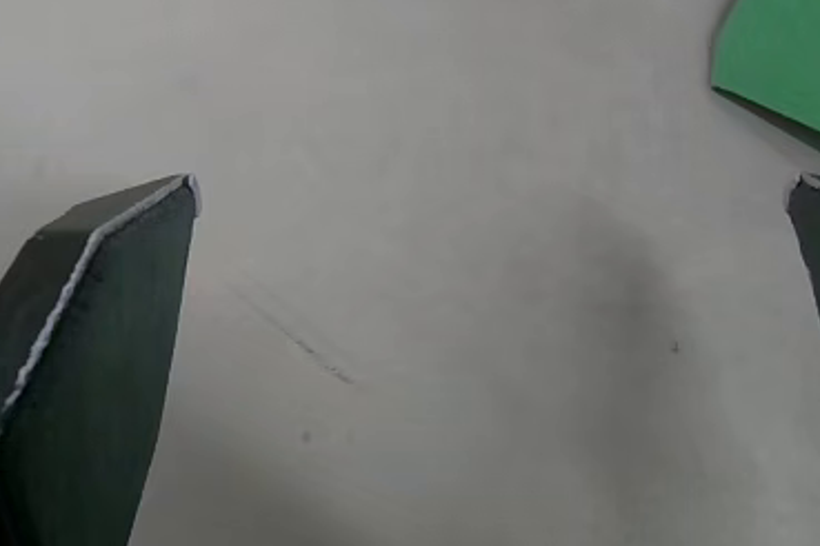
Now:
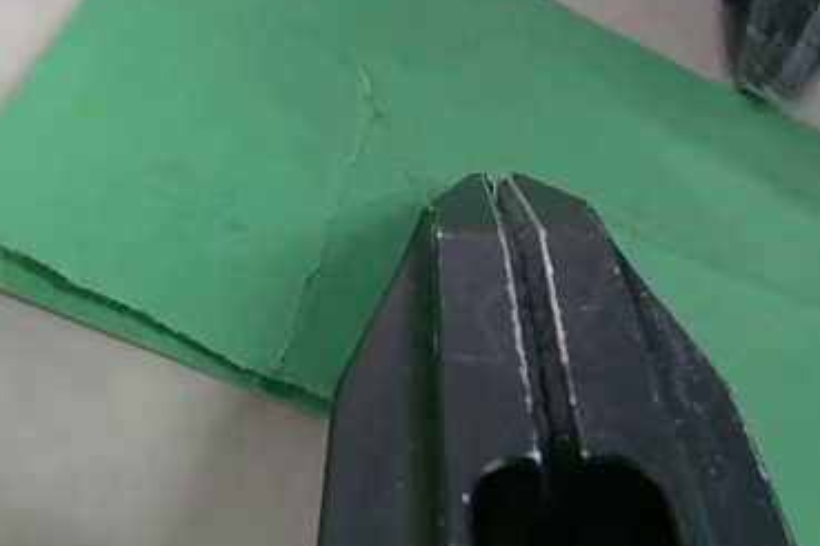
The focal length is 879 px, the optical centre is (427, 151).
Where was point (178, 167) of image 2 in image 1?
[803, 83]
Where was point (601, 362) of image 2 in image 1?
on the gripper
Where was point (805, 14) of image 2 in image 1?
out of view
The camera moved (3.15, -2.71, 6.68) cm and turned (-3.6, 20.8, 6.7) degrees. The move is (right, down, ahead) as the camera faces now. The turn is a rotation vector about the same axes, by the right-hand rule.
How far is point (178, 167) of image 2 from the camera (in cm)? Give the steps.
Match in image 1: (803, 83)
Lens distortion: small
Corrected for the turn = (803, 83) rotated by (3.6, -20.8, -6.7) degrees = (453, 12)
Disparity in x = 453 - 178 = 275 px
Pixels from centre = 453 - 427 = 26 px
Depth = (focal length * move right - pixels from centre * move ahead) / disparity = (879 * 3.15 - 26 * 6.68) / 275 = (2768.85 - 173.68) / 275 = 2595.17 / 275 = 9.4 cm
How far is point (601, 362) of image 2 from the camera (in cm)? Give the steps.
Match in image 1: it moves with the camera, so can't triangulate
Depth by eye: about 6.4 cm
